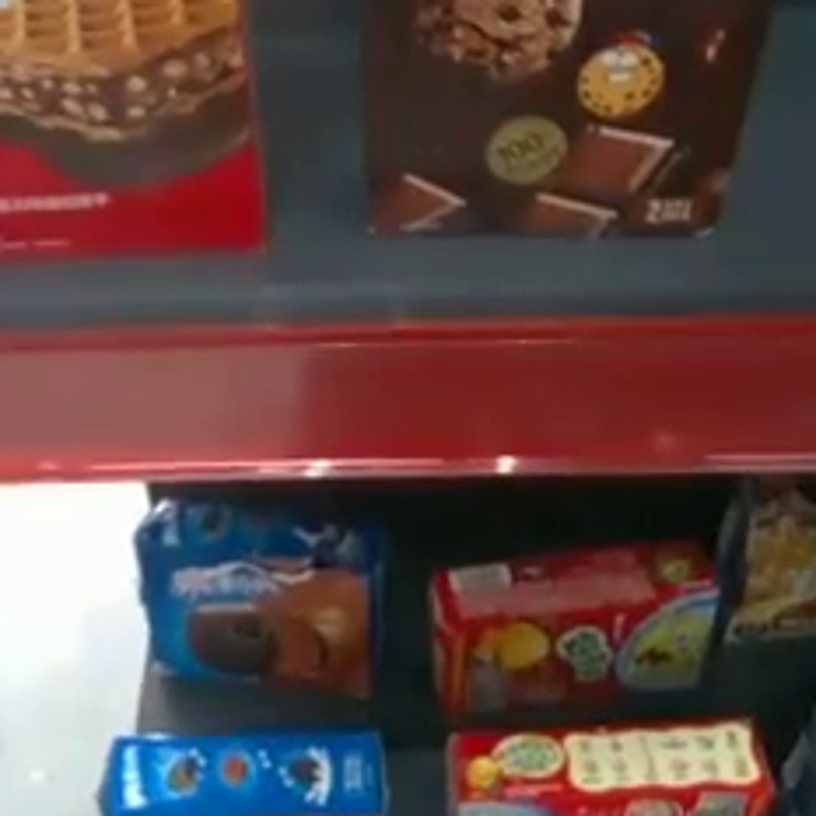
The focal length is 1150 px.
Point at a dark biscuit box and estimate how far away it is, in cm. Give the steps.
Pixel: (562, 12)
Edges: (369, 66), (754, 66)
Span in the image = 754 - 369 = 385 px
True span ≈ 8.0 cm
Depth = focal length × true span / span in the image = 1150 × 8.0 / 385 = 23.9 cm
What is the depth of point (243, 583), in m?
0.603
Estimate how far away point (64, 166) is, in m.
0.262
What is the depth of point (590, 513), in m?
0.624
